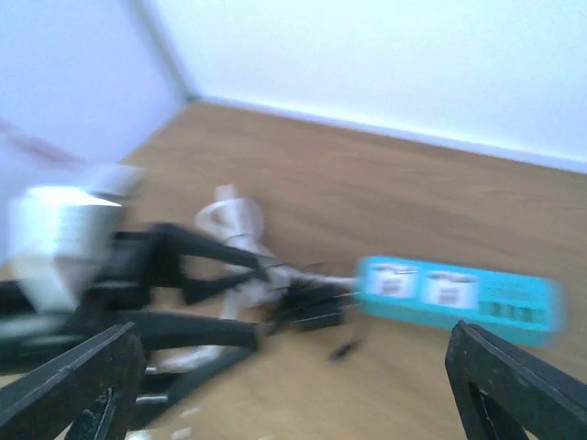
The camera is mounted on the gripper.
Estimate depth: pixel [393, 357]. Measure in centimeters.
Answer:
Roughly 31.9 cm
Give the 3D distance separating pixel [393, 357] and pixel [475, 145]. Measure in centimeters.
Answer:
Roughly 29.7 cm
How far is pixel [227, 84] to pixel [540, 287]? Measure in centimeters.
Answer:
Roughly 61.7 cm
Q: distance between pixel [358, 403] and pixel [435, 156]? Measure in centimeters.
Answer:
Roughly 31.3 cm
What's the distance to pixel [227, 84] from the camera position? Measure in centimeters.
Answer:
Roughly 69.8 cm
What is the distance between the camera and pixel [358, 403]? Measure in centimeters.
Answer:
Roughly 30.3 cm
